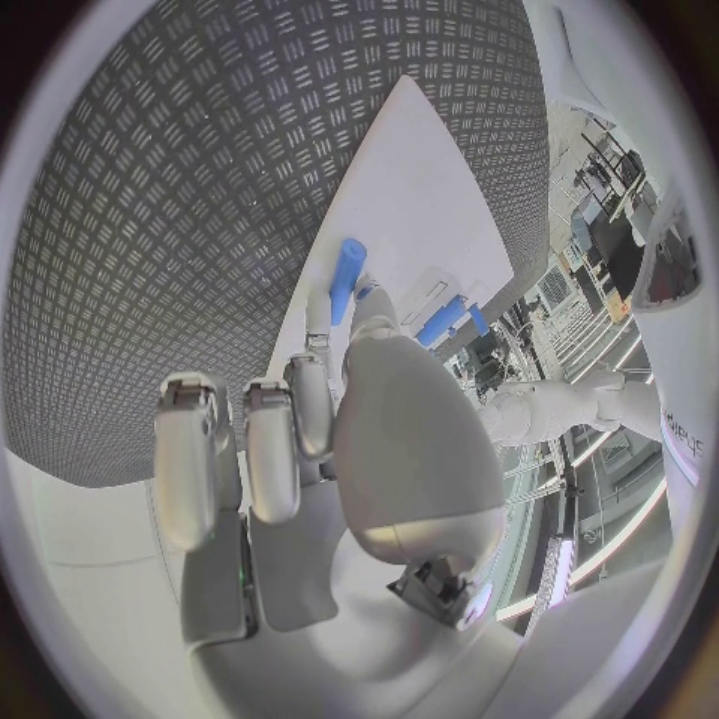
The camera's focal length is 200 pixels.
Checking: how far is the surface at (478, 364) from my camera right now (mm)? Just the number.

1564

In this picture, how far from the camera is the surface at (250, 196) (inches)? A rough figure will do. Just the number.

3

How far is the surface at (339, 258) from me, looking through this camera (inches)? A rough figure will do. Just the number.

4

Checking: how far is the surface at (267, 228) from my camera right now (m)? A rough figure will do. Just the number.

0.08

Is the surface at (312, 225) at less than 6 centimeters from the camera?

No.

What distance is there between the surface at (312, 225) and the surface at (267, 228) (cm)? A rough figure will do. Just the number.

2

